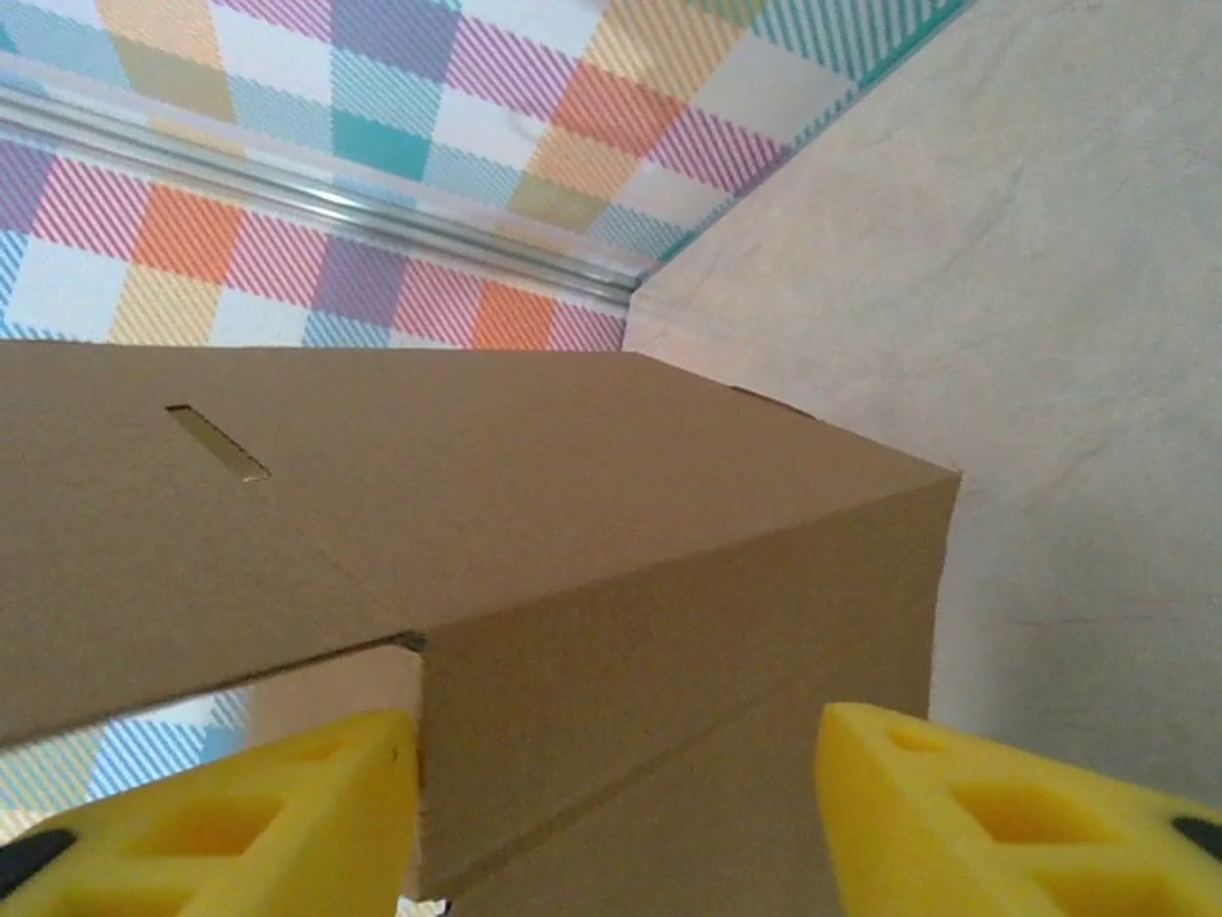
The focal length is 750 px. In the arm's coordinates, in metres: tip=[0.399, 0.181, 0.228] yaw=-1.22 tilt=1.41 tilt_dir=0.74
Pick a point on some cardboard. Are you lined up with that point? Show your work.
Cardboard: at (634, 564)
Going straight down, the gripper lands at: (614, 744)
Error right in the image ≈ -0.007 m (measured parallel to the ground, though from here the point appears right of the landing spot)
Error up in the image ≈ 0.032 m
Image right, in the arm's axes = (cos(yaw), sin(yaw)) = (cos(-1.22), sin(-1.22)) = (0.344, -0.939)
Image up, in the arm's axes = (-sin(yaw), cos(yaw)) = (0.939, 0.344)
Move = error right × image right + error up × image up = -0.007 × (0.344, -0.939) + 0.032 × (0.939, 0.344) = (0.028, 0.018) m
New position = tip + move = (0.399, 0.181) + (0.028, 0.018) = (0.427, 0.199) m
Length of the move = √(0.028² + 0.018²) = 0.033 m
Lined up (within 0.02 m)? 0.033 ≥ 0.02, so no
